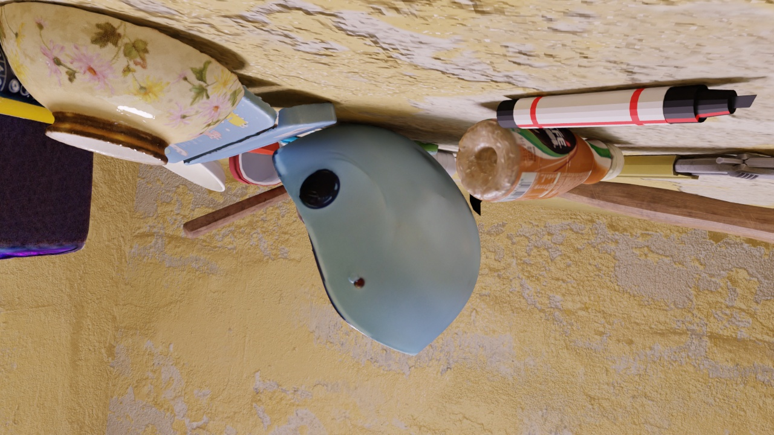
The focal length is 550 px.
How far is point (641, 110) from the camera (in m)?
0.30
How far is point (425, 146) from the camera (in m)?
0.66
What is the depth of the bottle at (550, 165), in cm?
43.6
